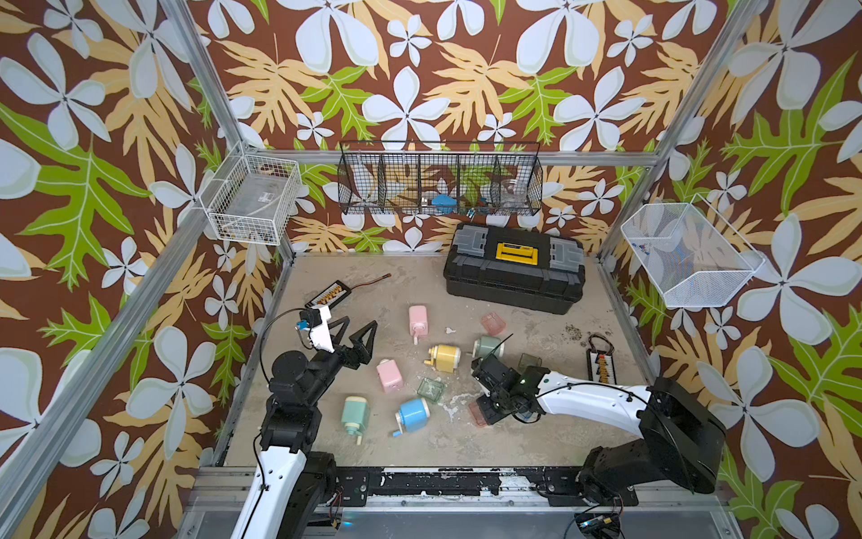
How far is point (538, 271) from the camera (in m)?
0.943
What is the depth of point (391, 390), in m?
0.862
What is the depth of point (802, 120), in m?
0.588
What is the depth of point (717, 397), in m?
0.762
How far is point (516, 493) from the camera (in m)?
0.757
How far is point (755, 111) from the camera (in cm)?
67.8
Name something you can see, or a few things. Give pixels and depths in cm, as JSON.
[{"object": "black plastic toolbox", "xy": [531, 269], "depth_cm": 95.4}, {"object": "black wire basket", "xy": [463, 179], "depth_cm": 99.2}, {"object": "clear pink tray", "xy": [494, 325], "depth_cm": 103.5}]
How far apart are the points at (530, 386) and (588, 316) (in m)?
0.559
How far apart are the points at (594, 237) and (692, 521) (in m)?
0.852
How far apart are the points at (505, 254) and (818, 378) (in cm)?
66.4
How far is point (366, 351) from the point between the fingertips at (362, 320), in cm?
9.0
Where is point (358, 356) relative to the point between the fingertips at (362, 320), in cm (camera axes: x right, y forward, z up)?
0.7, -6.5, -6.6
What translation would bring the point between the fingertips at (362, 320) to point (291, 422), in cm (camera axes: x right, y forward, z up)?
-8.4, -16.7, -15.5
